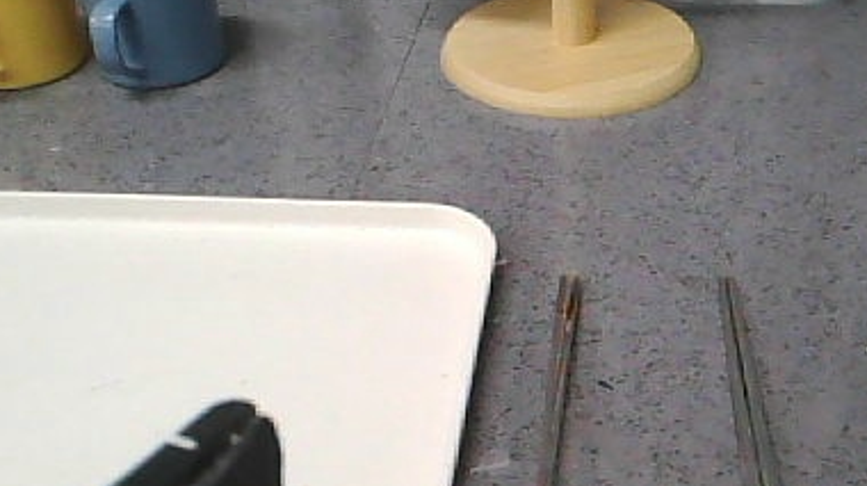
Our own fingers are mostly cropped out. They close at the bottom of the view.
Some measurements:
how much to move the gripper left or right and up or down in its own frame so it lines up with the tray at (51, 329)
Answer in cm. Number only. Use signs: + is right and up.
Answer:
-21.5, -14.2
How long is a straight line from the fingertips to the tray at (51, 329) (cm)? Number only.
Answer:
38.6
